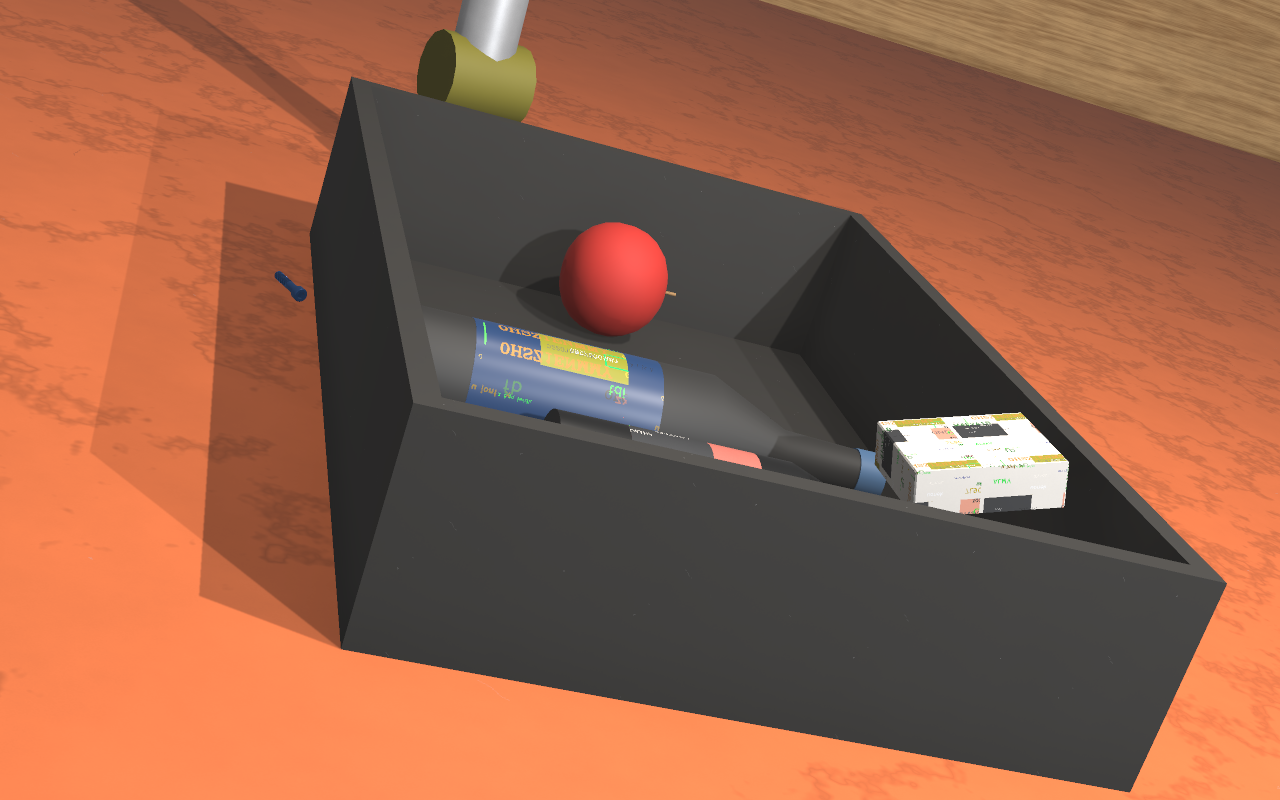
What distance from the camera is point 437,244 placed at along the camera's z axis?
4.479ft

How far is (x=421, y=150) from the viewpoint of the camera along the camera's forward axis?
1336 mm

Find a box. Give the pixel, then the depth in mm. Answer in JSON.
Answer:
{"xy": [971, 463], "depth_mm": 968}

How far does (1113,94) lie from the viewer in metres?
3.845

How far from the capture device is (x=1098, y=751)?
91.4 cm

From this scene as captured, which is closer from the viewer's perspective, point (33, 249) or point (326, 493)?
point (326, 493)

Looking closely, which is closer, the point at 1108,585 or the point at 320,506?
the point at 1108,585

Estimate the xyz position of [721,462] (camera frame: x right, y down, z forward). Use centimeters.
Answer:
(3.6, 2.8, 82.6)

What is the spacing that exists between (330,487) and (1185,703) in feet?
1.620

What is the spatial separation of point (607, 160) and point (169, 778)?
2.496 ft

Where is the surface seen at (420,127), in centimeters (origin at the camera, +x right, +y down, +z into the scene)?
(-15.6, -19.4, 132.9)

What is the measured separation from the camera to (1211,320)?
211.2 cm

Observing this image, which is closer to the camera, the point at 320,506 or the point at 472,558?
the point at 472,558

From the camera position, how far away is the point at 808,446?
1093 mm

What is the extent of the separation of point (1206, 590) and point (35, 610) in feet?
1.746

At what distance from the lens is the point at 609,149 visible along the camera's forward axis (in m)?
1.364

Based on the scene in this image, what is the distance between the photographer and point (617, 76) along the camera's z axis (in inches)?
93.68

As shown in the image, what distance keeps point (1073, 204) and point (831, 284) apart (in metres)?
1.246
